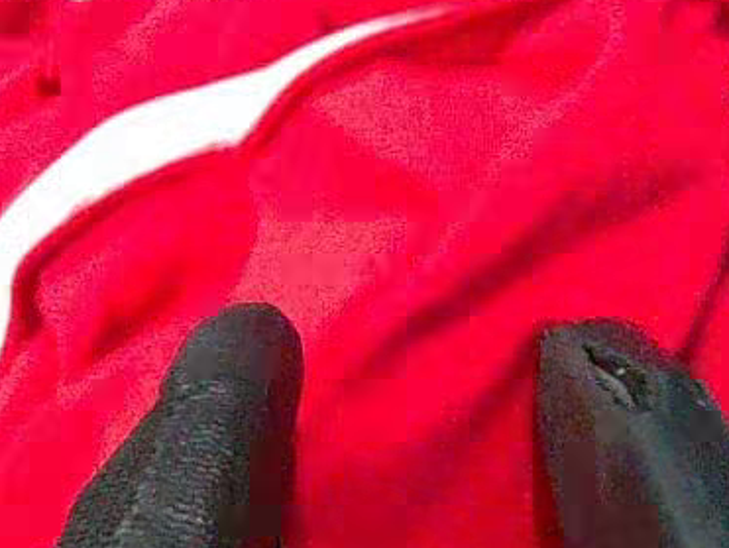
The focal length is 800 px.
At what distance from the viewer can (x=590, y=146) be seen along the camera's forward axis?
104mm

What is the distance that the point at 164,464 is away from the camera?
0.07 m

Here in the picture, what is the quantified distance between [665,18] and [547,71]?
0.02m

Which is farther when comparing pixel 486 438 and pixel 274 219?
pixel 274 219

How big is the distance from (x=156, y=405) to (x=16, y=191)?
0.21m

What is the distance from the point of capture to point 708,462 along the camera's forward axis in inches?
2.61

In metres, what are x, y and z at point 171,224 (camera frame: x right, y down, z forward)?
(-0.042, -0.011, 0.173)

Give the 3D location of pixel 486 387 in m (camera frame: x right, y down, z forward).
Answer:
(0.015, 0.014, 0.101)

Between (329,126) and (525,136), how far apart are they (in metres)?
0.06

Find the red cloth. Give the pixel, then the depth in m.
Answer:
(502,207), 0.100 m

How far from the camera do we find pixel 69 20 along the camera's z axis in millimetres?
273

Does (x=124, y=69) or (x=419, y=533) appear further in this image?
(x=124, y=69)

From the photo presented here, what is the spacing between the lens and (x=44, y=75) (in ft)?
1.03

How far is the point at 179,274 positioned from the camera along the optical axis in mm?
169

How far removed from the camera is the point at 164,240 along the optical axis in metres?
0.17

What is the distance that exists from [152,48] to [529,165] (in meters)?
0.19

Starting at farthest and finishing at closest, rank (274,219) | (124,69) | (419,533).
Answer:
(124,69)
(274,219)
(419,533)

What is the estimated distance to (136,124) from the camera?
0.23 meters
